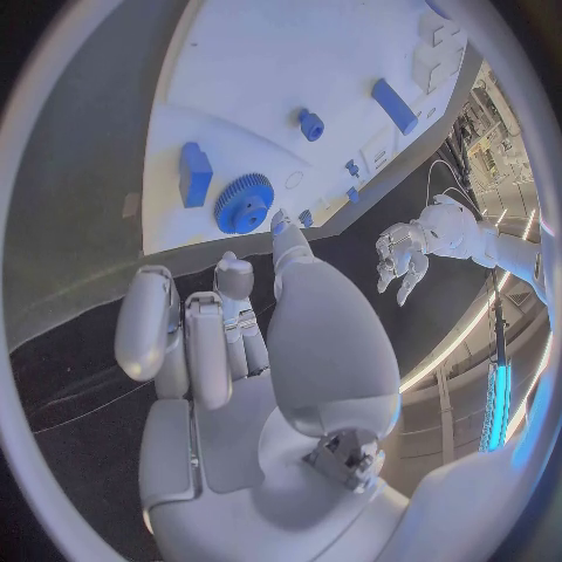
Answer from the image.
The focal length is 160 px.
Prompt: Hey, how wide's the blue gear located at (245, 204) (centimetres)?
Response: 5.6 cm

